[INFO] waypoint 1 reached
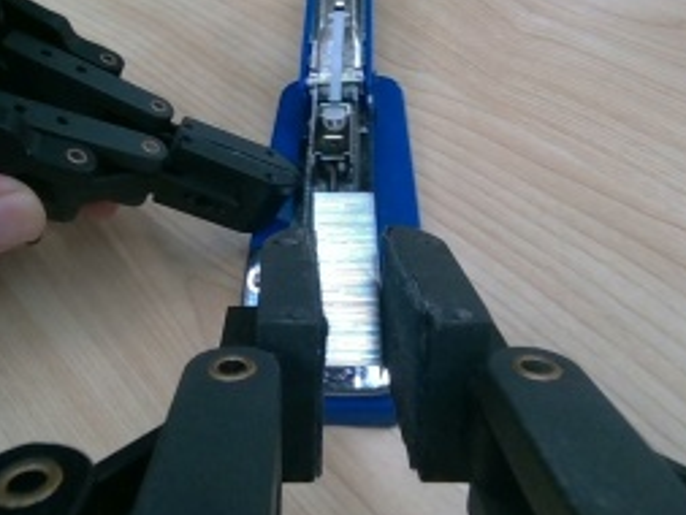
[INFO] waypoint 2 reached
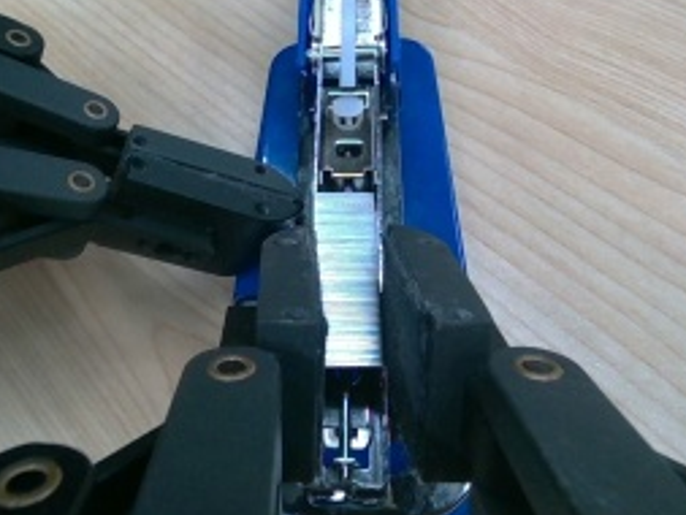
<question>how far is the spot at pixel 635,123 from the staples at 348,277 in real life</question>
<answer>11.8 cm</answer>
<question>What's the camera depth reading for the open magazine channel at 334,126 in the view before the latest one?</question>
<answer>18.9 cm</answer>
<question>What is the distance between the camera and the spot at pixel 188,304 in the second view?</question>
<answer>15.2 cm</answer>
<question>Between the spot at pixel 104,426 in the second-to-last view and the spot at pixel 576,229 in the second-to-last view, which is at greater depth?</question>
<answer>the spot at pixel 576,229 in the second-to-last view</answer>
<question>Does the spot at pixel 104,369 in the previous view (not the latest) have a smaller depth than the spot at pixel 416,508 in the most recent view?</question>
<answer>no</answer>
